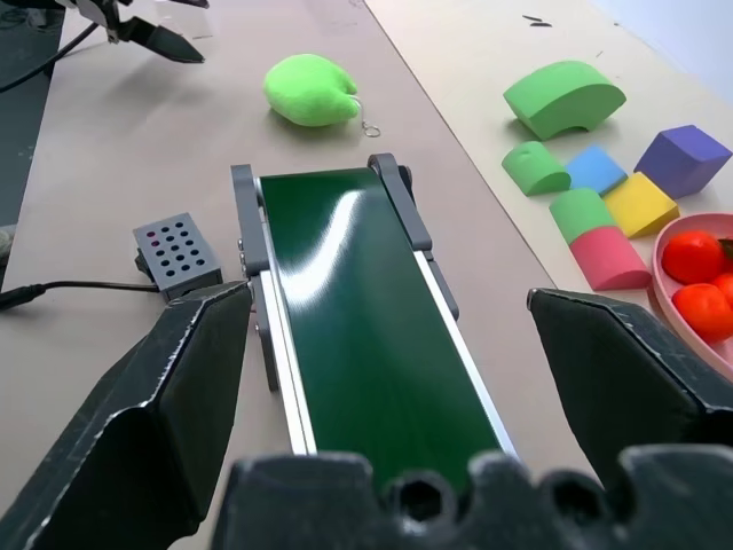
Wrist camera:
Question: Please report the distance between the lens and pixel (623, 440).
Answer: 7.0 centimeters

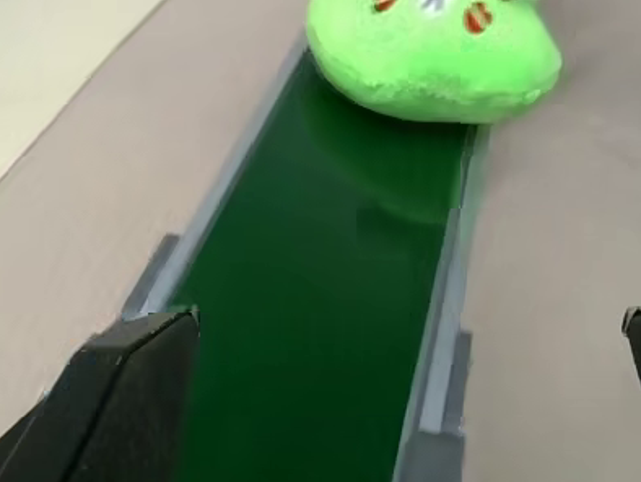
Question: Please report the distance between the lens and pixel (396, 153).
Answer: 25.1 centimeters

